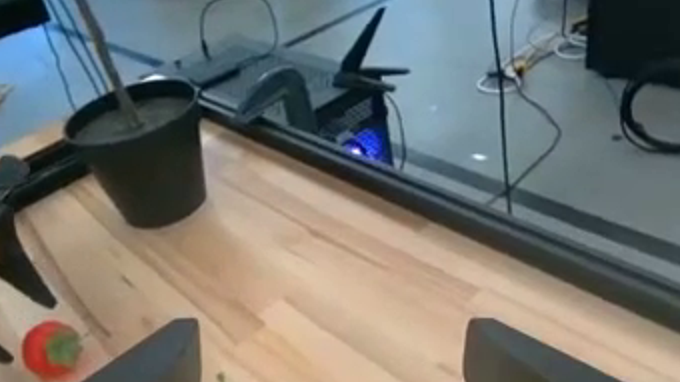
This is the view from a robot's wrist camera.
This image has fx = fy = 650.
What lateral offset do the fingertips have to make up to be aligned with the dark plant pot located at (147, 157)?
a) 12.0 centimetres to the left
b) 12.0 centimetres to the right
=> a
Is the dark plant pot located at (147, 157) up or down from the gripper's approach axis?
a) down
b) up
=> a
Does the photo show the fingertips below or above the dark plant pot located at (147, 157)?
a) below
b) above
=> a
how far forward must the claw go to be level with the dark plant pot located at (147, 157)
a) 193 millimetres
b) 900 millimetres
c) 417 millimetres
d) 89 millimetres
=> c
